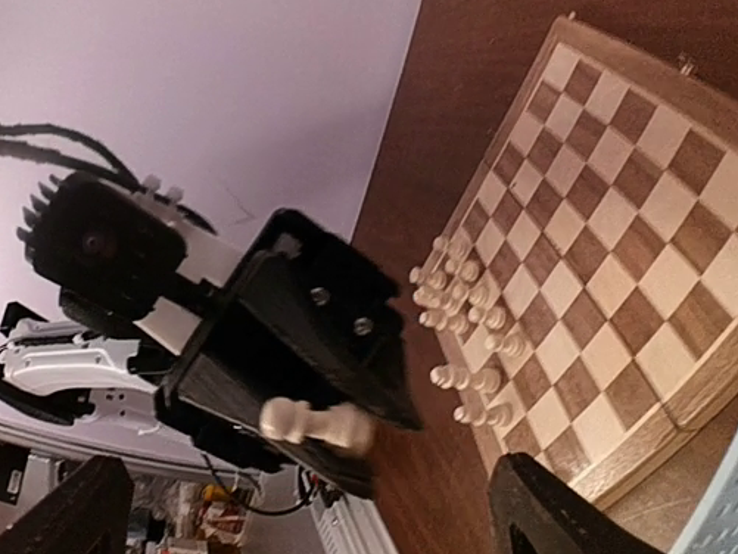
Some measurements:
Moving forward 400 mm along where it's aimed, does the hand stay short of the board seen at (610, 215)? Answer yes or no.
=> No
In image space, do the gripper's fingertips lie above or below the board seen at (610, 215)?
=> Below
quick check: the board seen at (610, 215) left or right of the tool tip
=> right
